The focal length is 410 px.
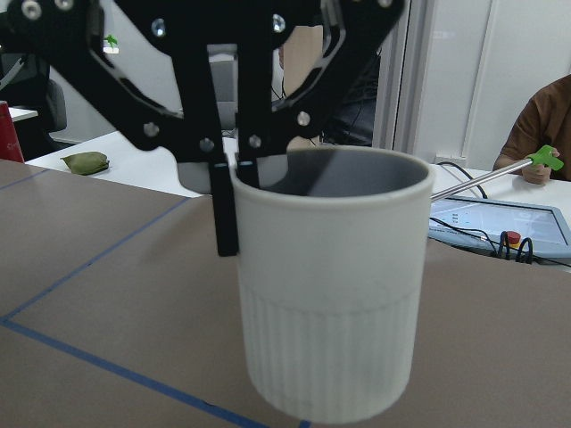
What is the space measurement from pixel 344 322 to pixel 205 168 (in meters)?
0.080

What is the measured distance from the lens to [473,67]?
86.87 inches

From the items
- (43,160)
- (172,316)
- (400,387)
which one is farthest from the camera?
(43,160)

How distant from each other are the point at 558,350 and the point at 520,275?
0.486ft

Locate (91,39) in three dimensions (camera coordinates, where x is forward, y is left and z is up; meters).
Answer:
(0.136, 0.064, 0.057)

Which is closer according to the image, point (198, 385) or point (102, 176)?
point (198, 385)

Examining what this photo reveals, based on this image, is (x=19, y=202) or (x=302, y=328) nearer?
(x=302, y=328)

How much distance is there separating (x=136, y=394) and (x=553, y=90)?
1497 millimetres

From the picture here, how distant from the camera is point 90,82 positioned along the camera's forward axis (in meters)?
0.139

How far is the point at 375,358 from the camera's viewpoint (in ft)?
0.547

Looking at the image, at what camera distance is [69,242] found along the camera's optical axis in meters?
0.681

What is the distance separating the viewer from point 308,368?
0.167 metres

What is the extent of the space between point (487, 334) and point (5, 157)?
1183 mm

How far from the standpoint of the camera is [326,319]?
157 mm

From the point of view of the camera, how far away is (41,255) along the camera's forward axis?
64.8 centimetres

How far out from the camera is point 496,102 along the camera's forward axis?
2.245m

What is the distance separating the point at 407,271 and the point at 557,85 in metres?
1.519

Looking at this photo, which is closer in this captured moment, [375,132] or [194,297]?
[194,297]

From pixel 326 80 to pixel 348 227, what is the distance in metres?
0.054

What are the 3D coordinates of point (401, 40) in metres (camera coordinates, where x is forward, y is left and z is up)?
(0.536, -0.150, 0.224)

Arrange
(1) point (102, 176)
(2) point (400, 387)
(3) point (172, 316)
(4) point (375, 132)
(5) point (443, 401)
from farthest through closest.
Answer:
(1) point (102, 176) > (4) point (375, 132) > (3) point (172, 316) > (5) point (443, 401) > (2) point (400, 387)

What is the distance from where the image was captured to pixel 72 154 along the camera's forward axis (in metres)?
1.273

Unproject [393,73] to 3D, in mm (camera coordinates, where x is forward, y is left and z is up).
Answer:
(557, -144, 188)
